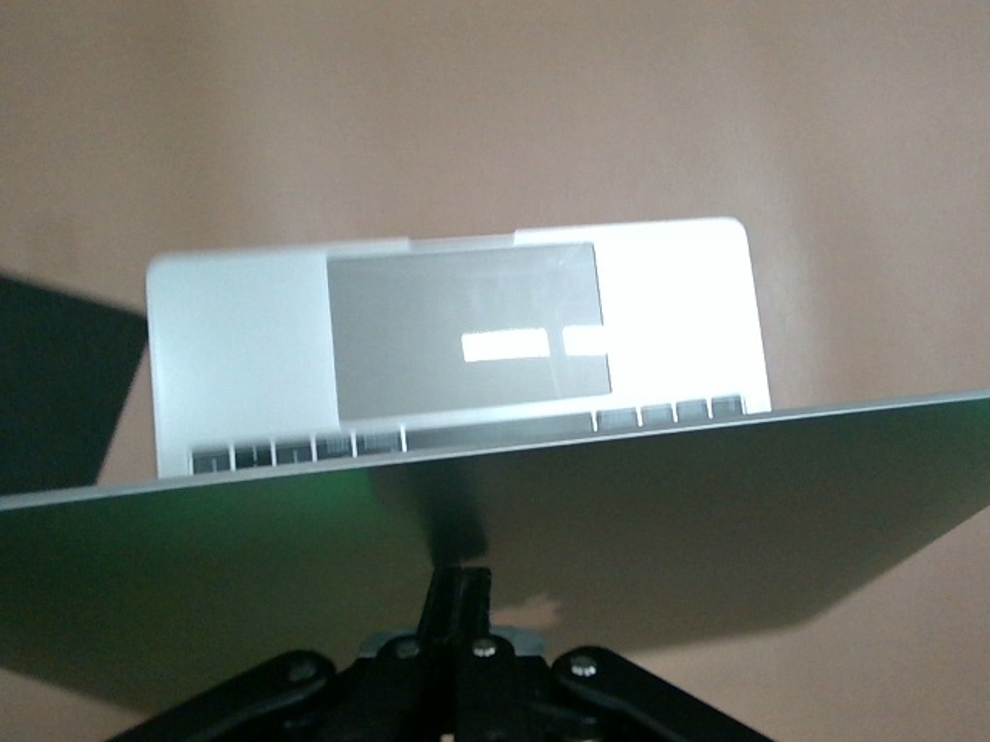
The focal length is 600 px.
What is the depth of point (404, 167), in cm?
30.9
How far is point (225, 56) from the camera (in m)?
0.31
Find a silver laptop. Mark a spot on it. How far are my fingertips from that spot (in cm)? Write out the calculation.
Where the fingertips would meet: pixel (462, 604), depth ≈ 16.4 cm
Silver laptop: pixel (342, 351), depth ≈ 28.8 cm
Ahead = object depth - fingertip depth = 28.8 - 16.4 = 12.4 cm
Right of the fingertips ≈ -6.5 cm
Down from the fingertips ≈ -7.5 cm
Distance = √(ahead² + right² + down²) = √(12.4² + (-6.5)² + (-7.5)²) = 15.9 cm
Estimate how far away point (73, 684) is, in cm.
20.0
